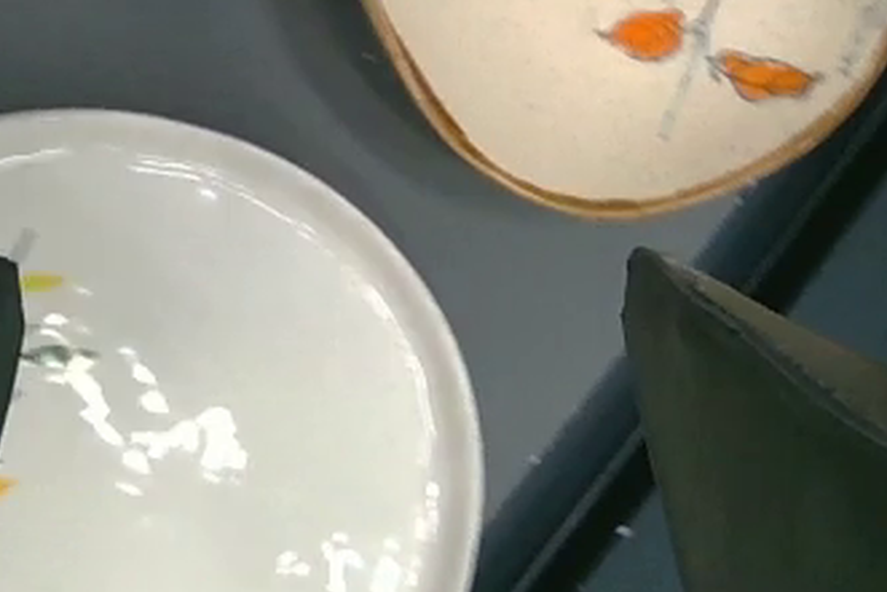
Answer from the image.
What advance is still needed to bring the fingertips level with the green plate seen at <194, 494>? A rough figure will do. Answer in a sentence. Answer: Moving straight along its axis, the tool tip reaches the level of the green plate seen at <194, 494> after 2 cm.
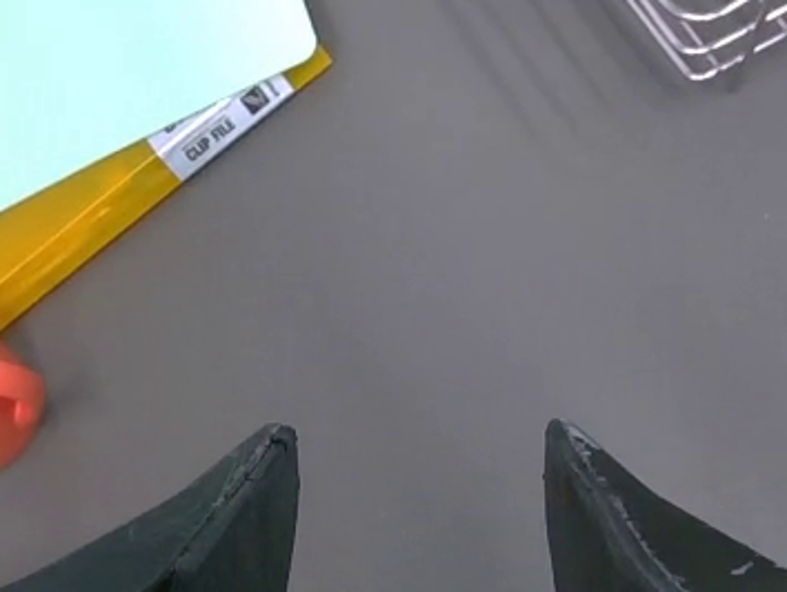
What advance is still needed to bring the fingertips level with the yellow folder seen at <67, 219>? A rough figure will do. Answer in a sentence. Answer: Moving straight along its axis, the tool tip reaches the level of the yellow folder seen at <67, 219> after 23 cm.
